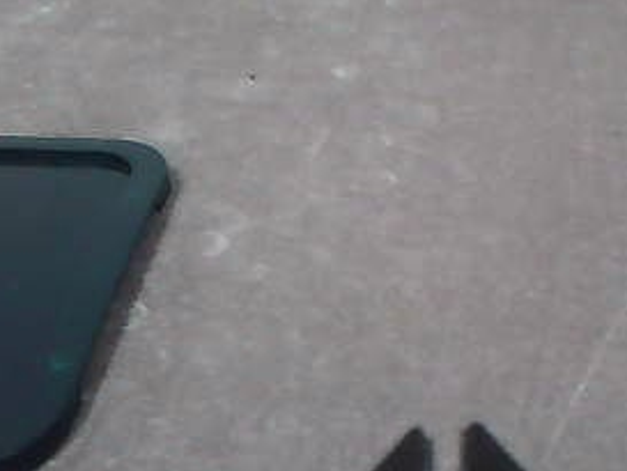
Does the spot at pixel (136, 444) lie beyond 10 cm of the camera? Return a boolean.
true
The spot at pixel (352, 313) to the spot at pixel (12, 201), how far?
12.9 cm
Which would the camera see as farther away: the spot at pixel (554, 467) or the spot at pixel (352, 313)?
the spot at pixel (352, 313)
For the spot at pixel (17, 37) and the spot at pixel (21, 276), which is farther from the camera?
the spot at pixel (17, 37)
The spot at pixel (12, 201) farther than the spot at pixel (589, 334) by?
5.9 cm
